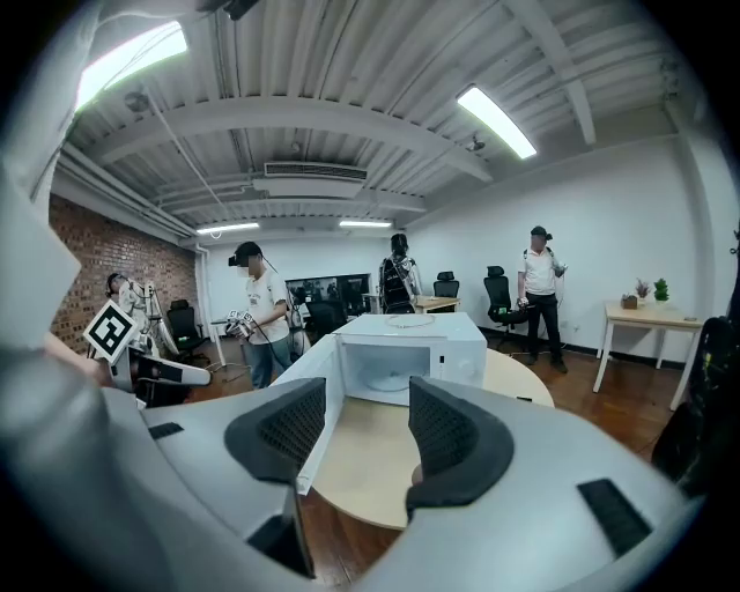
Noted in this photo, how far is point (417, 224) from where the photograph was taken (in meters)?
4.074

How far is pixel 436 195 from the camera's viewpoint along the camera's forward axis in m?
3.338

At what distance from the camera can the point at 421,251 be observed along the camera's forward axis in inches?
162.22

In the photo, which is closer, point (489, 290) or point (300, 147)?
point (300, 147)

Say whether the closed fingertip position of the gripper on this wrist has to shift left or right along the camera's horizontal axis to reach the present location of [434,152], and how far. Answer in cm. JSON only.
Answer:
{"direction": "right", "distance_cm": 83.1}

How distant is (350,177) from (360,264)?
2.771 meters

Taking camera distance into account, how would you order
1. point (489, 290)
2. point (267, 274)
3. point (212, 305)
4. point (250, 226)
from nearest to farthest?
1. point (267, 274)
2. point (489, 290)
3. point (250, 226)
4. point (212, 305)

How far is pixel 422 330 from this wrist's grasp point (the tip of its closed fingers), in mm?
432

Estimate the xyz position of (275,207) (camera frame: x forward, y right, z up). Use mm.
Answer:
(3269, -1994, 1853)

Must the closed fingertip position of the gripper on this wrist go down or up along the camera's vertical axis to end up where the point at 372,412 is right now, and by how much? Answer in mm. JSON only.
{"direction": "down", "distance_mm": 331}

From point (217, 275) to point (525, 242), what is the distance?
6.222 meters

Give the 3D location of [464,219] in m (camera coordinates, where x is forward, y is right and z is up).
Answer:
(2.926, 1.815, 1.419)

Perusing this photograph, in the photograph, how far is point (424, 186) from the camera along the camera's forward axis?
3150 mm

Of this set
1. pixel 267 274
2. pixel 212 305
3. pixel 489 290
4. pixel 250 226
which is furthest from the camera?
pixel 212 305

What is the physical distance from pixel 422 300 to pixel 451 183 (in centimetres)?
243.5

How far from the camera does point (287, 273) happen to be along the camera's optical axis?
4.119 metres

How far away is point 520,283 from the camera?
167.9 cm

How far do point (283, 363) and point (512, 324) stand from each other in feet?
9.528

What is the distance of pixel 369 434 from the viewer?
0.409 metres

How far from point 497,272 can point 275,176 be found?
3.485 m

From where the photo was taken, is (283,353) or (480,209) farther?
(480,209)

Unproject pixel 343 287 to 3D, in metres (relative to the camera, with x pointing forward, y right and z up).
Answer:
(4.705, -0.672, 0.174)

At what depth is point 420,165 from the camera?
96.19 inches

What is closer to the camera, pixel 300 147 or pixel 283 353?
pixel 283 353

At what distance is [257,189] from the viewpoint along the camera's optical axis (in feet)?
6.711

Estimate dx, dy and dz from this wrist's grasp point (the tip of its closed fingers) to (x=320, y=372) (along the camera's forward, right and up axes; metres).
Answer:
(0.355, -0.129, -0.172)

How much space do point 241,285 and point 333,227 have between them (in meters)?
2.713
